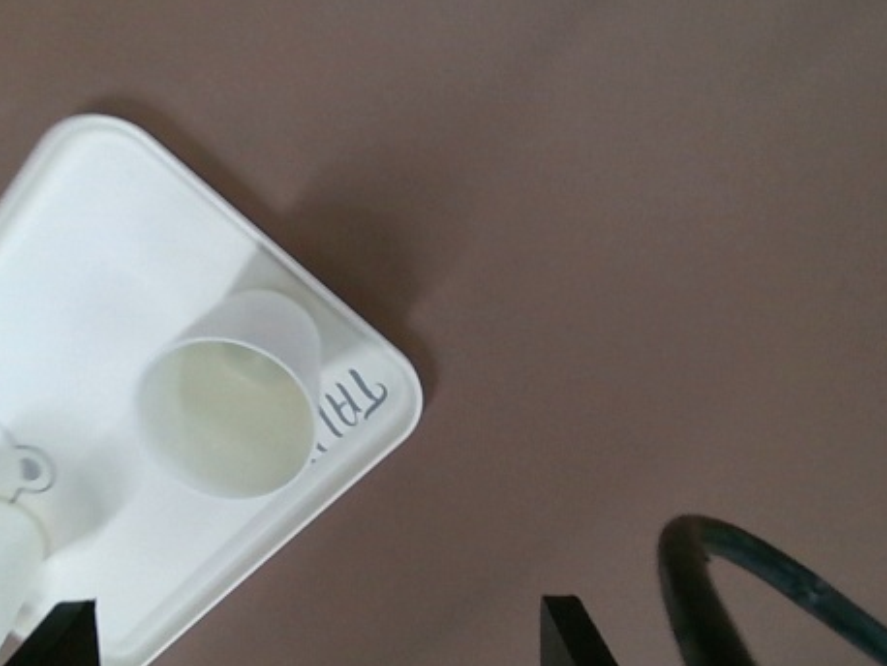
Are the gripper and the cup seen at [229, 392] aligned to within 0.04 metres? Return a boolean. False
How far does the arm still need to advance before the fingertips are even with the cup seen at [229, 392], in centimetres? Roughly 23.3 centimetres
